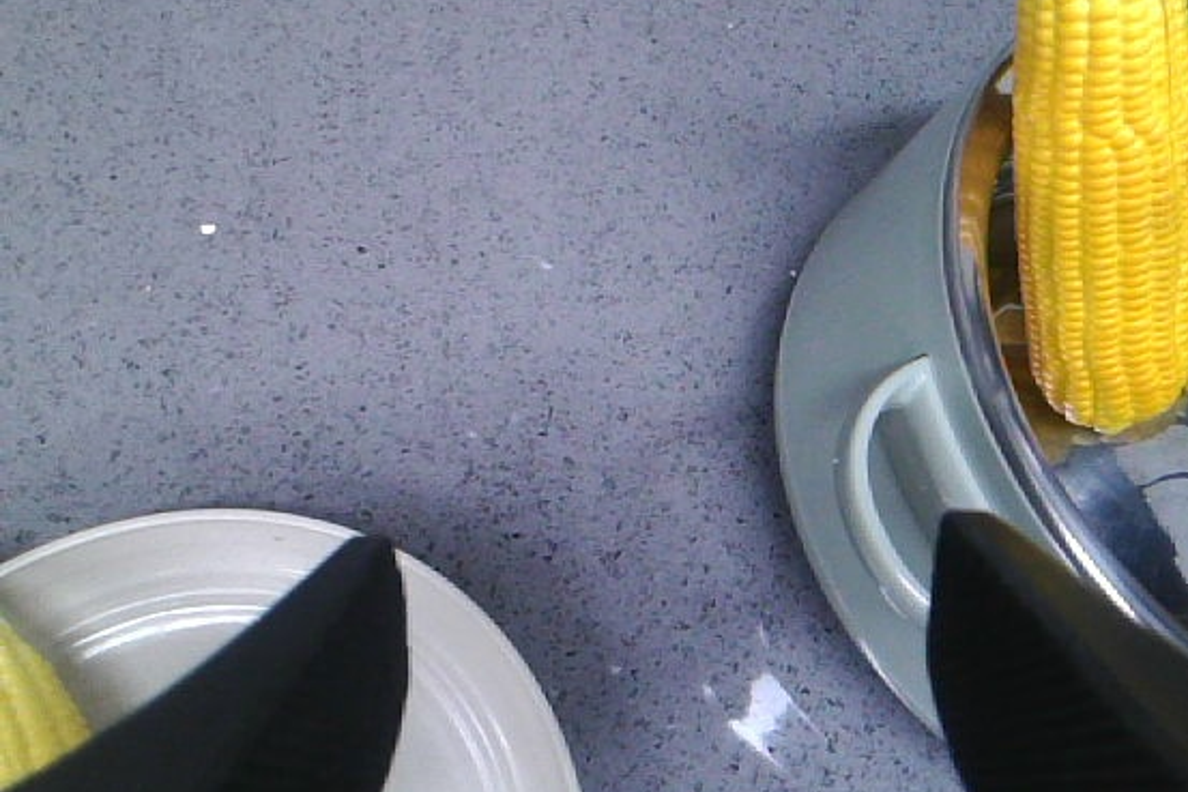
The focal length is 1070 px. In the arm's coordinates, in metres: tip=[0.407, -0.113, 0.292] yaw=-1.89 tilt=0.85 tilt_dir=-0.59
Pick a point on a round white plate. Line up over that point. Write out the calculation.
Round white plate: pixel (125, 602)
Spot straight below the gripper: (434, 726)
Error right in the image ≈ -0.084 m
Error up in the image ≈ 0.031 m
Image right, in the arm's axes = (cos(yaw), sin(yaw)) = (cos(-1.89), sin(-1.89)) = (-0.314, -0.949)
Image up, in the arm's axes = (-sin(yaw), cos(yaw)) = (0.949, -0.314)
Move = error right × image right + error up × image up = -0.084 × (-0.314, -0.949) + 0.031 × (0.949, -0.314) = (0.056, 0.070) m
Target = tip + move = (0.407, -0.113) + (0.056, 0.070) = (0.463, -0.043) m
Distance to move = √(0.056² + 0.070²) = 0.090 m
Lined up to begin with (within 0.02 m)? 0.090 ≥ 0.02, so no
